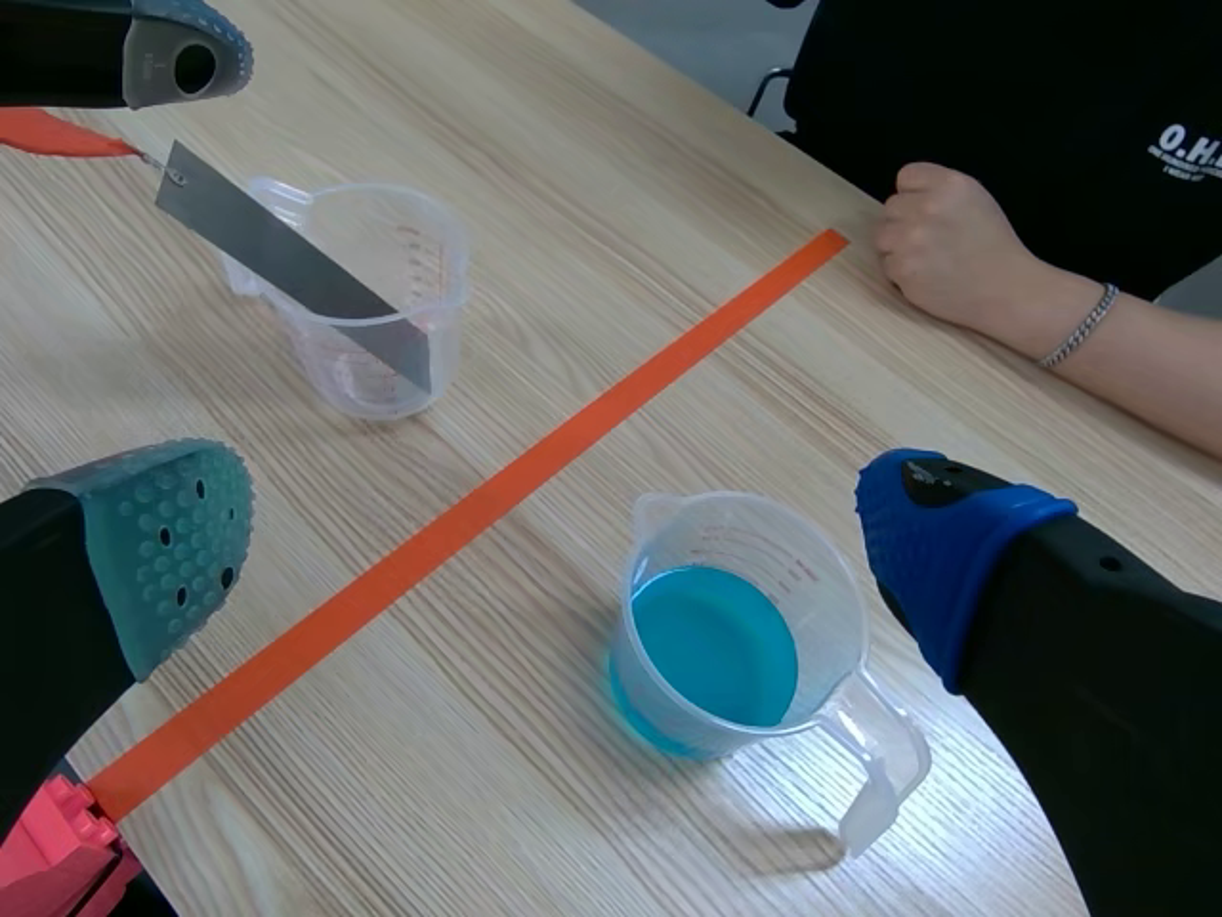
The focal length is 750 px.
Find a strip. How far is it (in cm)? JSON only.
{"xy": [235, 698], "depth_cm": 30.2}
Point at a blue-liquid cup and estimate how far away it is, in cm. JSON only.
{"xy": [739, 644], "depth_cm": 33.2}
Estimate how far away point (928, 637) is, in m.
0.10
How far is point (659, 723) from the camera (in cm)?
28.9
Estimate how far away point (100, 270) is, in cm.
40.7
